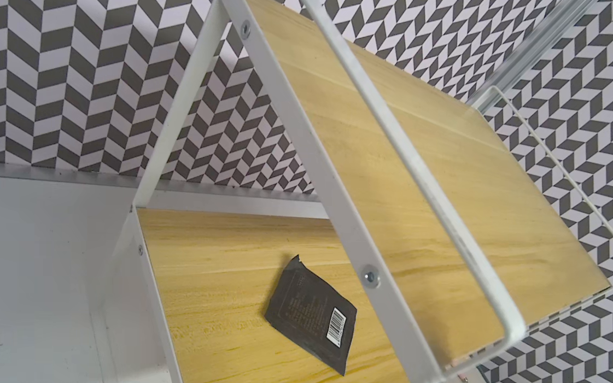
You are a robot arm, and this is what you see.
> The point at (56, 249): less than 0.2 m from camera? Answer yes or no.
No
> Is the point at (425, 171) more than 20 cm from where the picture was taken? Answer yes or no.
No
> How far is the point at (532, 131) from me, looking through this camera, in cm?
73.6
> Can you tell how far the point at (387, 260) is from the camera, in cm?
12.4
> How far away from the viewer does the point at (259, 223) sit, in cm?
35.3
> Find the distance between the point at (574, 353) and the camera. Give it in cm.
65.4
